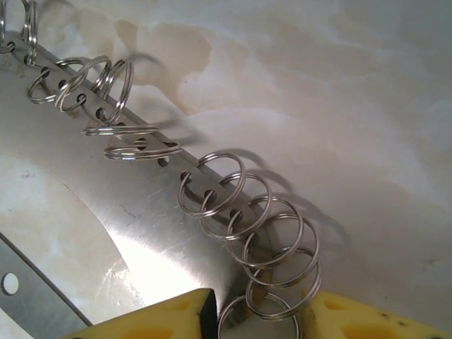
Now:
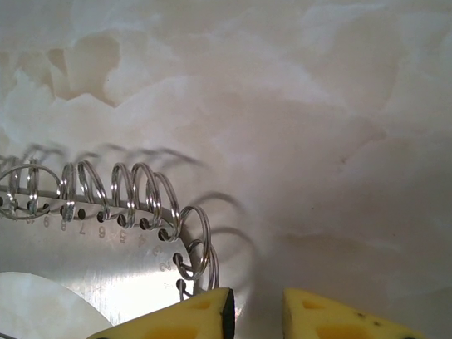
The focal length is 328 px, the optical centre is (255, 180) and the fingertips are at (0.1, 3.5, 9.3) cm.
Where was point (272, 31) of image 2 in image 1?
[395, 107]
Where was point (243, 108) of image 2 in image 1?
[339, 171]
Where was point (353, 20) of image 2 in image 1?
out of view
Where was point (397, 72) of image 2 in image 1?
out of view
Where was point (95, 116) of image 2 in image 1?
[158, 115]
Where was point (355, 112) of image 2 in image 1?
out of view
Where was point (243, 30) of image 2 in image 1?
[363, 93]
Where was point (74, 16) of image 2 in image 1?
out of view
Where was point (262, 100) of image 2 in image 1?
[363, 171]
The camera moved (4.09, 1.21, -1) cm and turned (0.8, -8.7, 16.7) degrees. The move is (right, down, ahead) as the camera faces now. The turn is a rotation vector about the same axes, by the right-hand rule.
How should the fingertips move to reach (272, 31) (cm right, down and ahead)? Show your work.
In image 1: (395, 107)
Lens distortion: small
With the camera's turn undone = (395, 107) rotated by (-0.8, 8.7, -16.7) degrees = (428, 59)
Shift in x = 428 - 272 = 156 px
Pixels from centre = 428 - 255 = 173 px
Depth = (focal length · move right - pixels from centre · move ahead) / shift = (328 · 4.09 - 173 · (-1)) / 156 = (1341.52 - (-173)) / 156 = 1514.52 / 156 = 9.7 cm
Right of the camera = (x - centre x) · depth / focal length = (272 - 255) · 9.7 / 328 = 0.5 cm
Down from the camera = (y - centre y) · depth / focal length = (31 - 180) · 9.7 / 328 = -4.4 cm
Offset = (right, down, depth) - fingertips = (0.5, -4.4, 9.7) - (0.1, 3.5, 9.3) = (0.4, -7.9, 0.4) cm
Would closing now pinch that exact spot? no
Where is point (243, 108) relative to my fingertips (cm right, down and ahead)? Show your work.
In image 1: (339, 171)
Lens distortion: small
With the camera's turn undone = (339, 171) rotated by (-0.8, 8.7, -16.7) degrees = (388, 143)
Shift in x = 388 - 243 = 145 px
Pixels from centre = 388 - 255 = 133 px
Depth = (focal length · move right - pixels from centre · move ahead) / shift = (328 · 4.09 - 133 · (-1)) / 145 = (1341.52 - (-133)) / 145 = 1474.52 / 145 = 10.2 cm
Right of the camera = (x - centre x) · depth / focal length = (243 - 255) · 10.2 / 328 = -0.4 cm
Down from the camera = (y - centre y) · depth / focal length = (108 - 180) · 10.2 / 328 = -2.2 cm
Offset = (right, down, depth) - fingertips = (-0.4, -2.2, 10.2) - (0.1, 3.5, 9.3) = (-0.5, -5.7, 0.9) cm
Would closing now pinch that exact spot? no
